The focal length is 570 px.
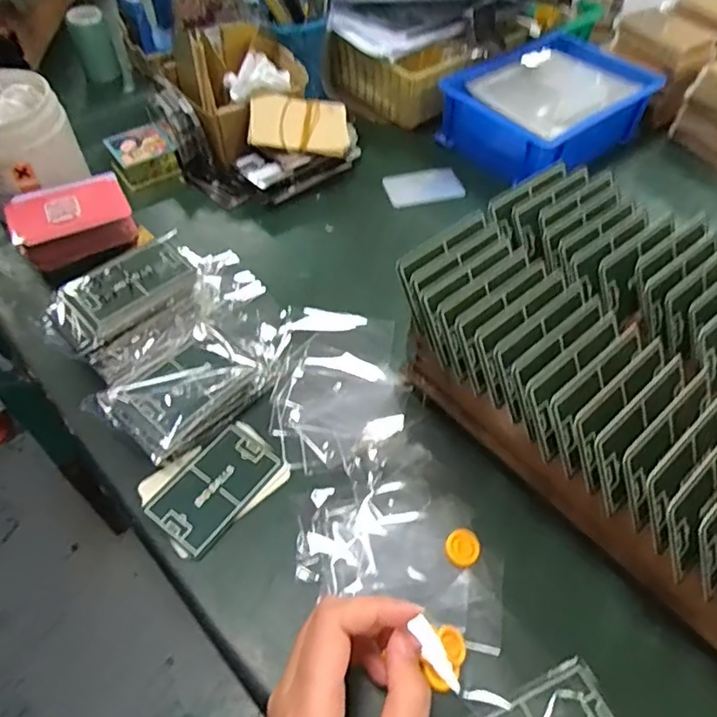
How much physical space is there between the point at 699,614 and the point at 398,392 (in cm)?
23.0

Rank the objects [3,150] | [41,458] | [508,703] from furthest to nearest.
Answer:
1. [41,458]
2. [3,150]
3. [508,703]

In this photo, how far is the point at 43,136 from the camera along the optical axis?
19.15 inches

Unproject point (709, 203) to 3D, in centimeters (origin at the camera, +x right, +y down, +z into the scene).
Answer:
(35.0, -15.5, 56.9)

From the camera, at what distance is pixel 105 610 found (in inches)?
41.86

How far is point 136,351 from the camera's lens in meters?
0.42

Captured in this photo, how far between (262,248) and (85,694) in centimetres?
89.3

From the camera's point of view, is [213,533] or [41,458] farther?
[41,458]

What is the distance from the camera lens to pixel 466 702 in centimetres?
30.6

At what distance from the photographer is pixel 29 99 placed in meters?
0.52

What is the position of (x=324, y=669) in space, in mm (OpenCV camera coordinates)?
(-15, 136, 250)

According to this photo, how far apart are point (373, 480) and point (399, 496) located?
0.02 metres

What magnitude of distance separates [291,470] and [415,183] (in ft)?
1.12

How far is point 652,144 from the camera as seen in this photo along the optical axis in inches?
24.89

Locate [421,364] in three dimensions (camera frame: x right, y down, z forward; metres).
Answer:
(0.045, 0.004, 0.402)

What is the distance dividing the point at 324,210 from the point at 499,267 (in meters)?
0.25

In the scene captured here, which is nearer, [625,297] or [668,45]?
[625,297]

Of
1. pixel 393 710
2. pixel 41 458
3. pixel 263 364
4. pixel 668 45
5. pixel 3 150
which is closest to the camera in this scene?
pixel 393 710

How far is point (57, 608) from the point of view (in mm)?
1058

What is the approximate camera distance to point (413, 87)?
0.60 metres

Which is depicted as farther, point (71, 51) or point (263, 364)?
point (71, 51)

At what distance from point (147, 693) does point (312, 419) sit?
0.83 metres

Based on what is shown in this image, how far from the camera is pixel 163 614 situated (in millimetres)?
1044
